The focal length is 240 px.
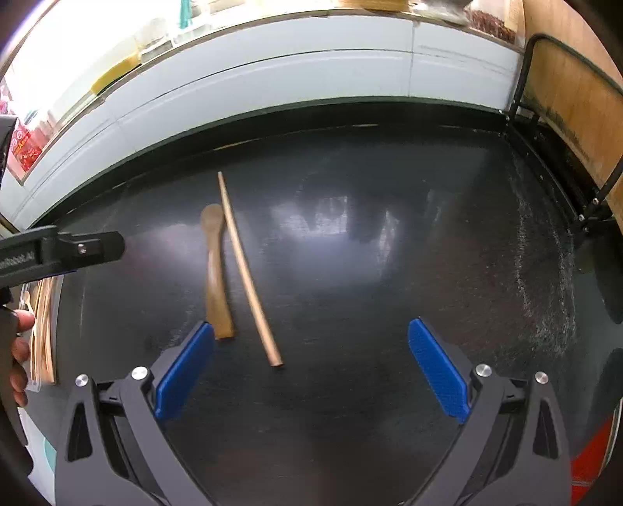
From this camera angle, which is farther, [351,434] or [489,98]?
[489,98]

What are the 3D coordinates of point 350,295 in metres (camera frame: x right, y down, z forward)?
(0.031, 0.030, 0.192)

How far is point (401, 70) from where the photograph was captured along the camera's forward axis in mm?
239

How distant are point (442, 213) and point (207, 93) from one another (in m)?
0.339

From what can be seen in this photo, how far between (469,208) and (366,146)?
151 mm

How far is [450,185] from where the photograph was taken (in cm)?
24.0

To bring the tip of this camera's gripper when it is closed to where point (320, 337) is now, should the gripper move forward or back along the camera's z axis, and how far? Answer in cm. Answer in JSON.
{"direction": "forward", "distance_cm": 4.9}

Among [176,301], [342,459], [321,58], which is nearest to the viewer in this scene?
[342,459]

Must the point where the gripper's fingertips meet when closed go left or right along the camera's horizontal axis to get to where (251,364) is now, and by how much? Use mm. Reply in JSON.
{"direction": "left", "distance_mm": 50}

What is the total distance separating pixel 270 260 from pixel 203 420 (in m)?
0.158

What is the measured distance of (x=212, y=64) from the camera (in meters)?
0.215

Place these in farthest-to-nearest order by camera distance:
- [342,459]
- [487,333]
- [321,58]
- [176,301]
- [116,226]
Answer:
[116,226] → [321,58] → [176,301] → [487,333] → [342,459]

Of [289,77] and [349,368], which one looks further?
[289,77]

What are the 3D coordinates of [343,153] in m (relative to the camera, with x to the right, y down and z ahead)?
(0.038, -0.132, 0.279)

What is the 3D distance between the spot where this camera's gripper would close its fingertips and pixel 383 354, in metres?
0.074

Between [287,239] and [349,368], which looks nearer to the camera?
[349,368]

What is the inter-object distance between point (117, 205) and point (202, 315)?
30.0cm

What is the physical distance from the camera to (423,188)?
0.788 ft

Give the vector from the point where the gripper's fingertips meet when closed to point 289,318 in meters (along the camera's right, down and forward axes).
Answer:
(-0.020, 0.012, 0.060)

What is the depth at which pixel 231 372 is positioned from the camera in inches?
6.71

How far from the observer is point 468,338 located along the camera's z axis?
0.161 m

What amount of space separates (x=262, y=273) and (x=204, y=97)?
0.268 meters

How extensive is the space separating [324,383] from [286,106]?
1.092 feet

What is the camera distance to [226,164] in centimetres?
29.8

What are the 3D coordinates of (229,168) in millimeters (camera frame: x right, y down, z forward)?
(-111, -120, 291)

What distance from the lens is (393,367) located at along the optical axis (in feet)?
0.526

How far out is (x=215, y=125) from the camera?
0.290 m
